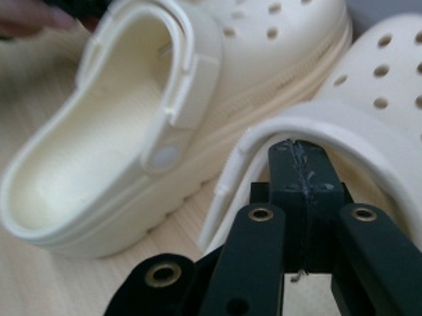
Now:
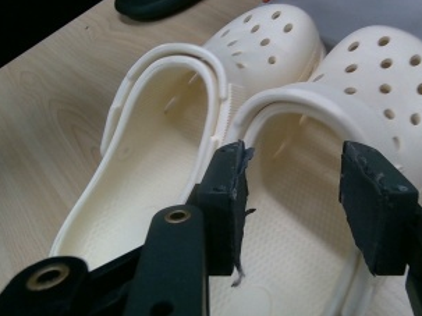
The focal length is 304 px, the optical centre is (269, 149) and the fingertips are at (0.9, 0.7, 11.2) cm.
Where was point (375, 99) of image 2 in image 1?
[410, 116]
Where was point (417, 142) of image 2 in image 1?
out of view
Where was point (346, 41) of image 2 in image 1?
[376, 30]
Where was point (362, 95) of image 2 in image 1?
[395, 110]
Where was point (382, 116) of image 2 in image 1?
[420, 142]
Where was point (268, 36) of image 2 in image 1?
[280, 2]
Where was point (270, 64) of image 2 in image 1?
[268, 39]
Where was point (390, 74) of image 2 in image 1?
out of view
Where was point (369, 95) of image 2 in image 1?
[404, 110]
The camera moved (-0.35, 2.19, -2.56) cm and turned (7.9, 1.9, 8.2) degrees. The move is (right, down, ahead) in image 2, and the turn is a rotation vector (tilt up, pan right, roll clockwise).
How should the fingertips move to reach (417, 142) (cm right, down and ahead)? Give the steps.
Same point in image 1: out of view, so can't triangulate
Depth by eye ≈ 15.7 cm
Right of the camera = (x - centre x) · depth / focal length = (417 - 269) · 15.7 / 304 = 7.6 cm
Down from the camera = (y - centre y) · depth / focal length = (142 - 149) · 15.7 / 304 = -0.4 cm
Offset = (right, down, depth) - fingertips = (7.6, -0.4, 15.7) - (0.9, 0.7, 11.2) = (6.7, -1.1, 4.5) cm
Between the fingers? no
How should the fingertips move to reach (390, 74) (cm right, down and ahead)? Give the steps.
Same point in image 1: out of view, so can't triangulate
Depth by eye ≈ 17.7 cm
Right of the camera = (x - centre x) · depth / focal length = (390 - 269) · 17.7 / 304 = 7.0 cm
Down from the camera = (y - centre y) · depth / focal length = (74 - 149) · 17.7 / 304 = -4.4 cm
Offset = (right, down, depth) - fingertips = (7.0, -4.4, 17.7) - (0.9, 0.7, 11.2) = (6.1, -5.1, 6.5) cm
Between the fingers? no
